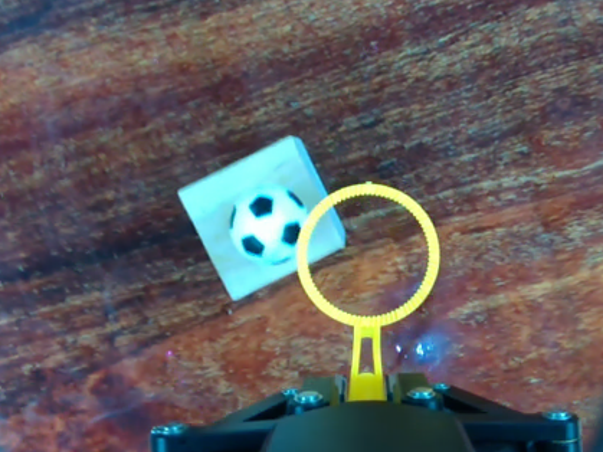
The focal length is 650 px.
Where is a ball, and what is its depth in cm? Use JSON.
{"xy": [269, 210], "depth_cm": 27.6}
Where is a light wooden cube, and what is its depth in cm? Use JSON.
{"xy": [279, 166], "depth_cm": 30.7}
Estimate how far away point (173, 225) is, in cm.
36.7
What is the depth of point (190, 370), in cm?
37.6
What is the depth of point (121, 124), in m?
0.361
